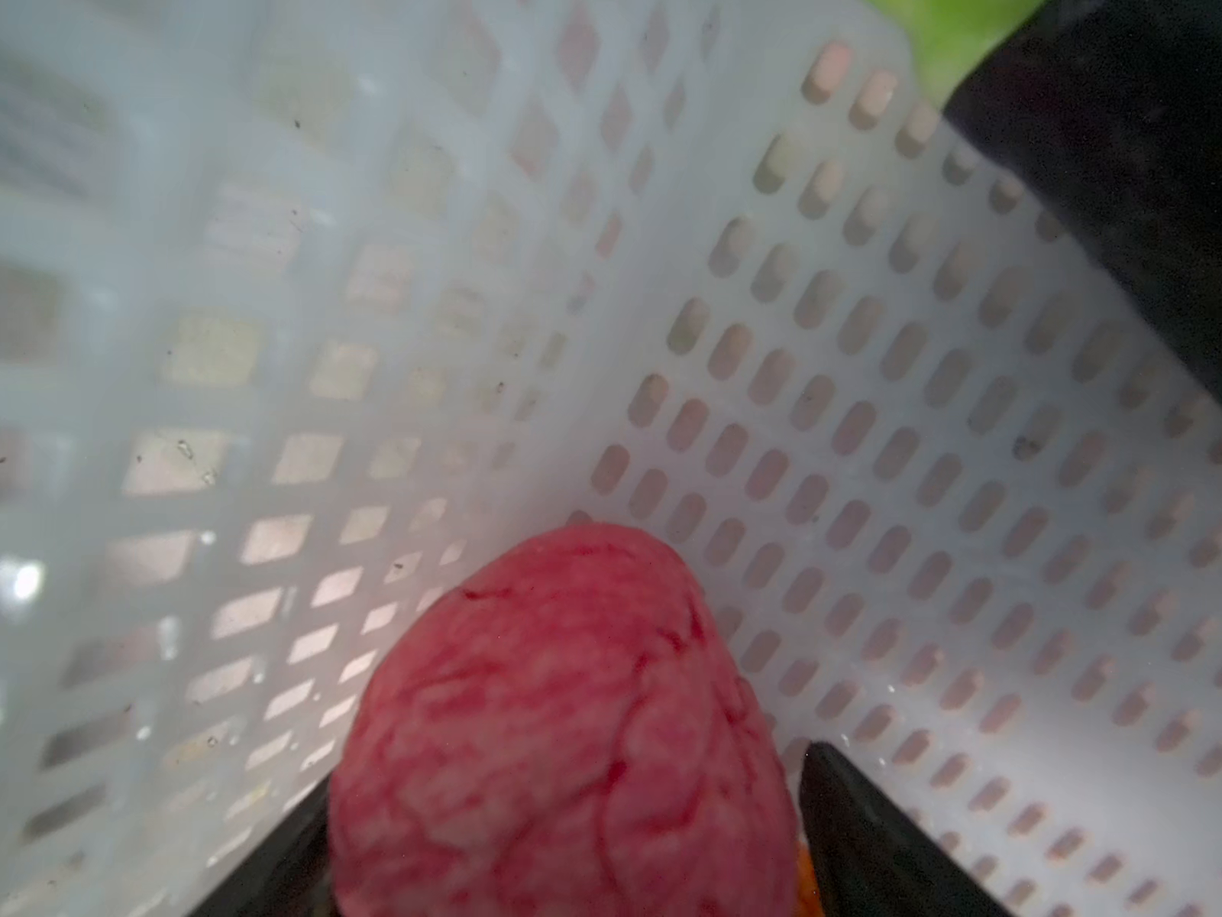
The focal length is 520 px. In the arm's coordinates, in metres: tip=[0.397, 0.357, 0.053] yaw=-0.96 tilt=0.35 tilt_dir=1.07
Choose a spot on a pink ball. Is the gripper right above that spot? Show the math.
Pink ball: pixel (511, 740)
Where the gripper would land: (598, 679)
Gap right in the image ≈ -0.004 m
Gap up in the image ≈ 0.024 m (measured parallel to the ground, though from here the point appears below the landing spot)
Image right, in the arm's axes = (cos(yaw), sin(yaw)) = (cos(-0.96), sin(-0.96)) = (0.574, -0.819)
Image up, in the arm's axes = (-sin(yaw), cos(yaw)) = (0.819, 0.574)
Move = gap right · image right + gap up · image up = -0.004 · (0.574, -0.819) + 0.024 · (0.819, 0.574) = (0.017, 0.017) m
Goal = tip + move = (0.397, 0.357) + (0.017, 0.017) = (0.414, 0.374) m
Distance to move = √(0.017² + 0.017²) = 0.024 m
Lined up (within 0.02 m)? 0.024 ≥ 0.02, so no
